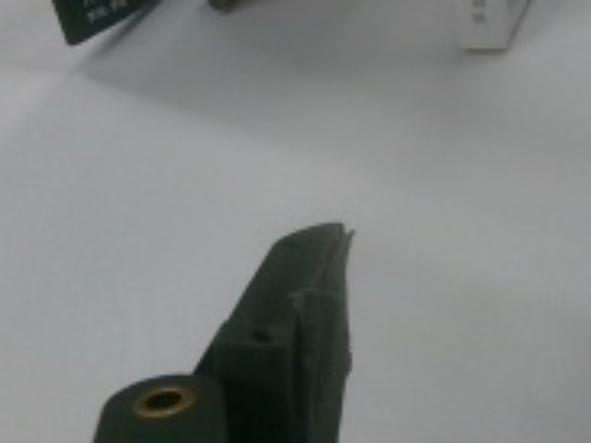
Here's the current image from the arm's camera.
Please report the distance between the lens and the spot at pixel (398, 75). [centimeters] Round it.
24 centimeters

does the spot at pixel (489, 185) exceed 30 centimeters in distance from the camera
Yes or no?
No

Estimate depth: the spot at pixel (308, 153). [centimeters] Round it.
23 centimeters

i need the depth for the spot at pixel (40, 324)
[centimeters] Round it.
21 centimeters

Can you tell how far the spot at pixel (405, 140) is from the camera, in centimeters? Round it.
22 centimeters

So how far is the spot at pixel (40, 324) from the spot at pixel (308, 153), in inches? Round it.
4 inches

